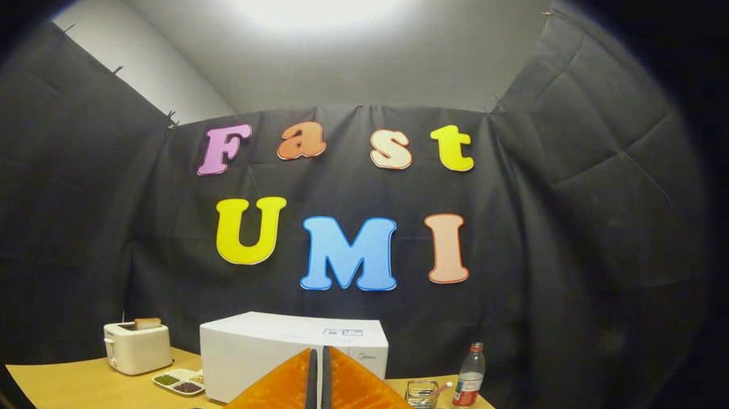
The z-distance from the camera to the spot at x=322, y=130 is 122 centimeters.
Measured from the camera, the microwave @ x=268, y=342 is 40 centimeters away.
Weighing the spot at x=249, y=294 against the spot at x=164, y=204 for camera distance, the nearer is the spot at x=249, y=294.
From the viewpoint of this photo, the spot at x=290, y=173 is 110 centimeters away.
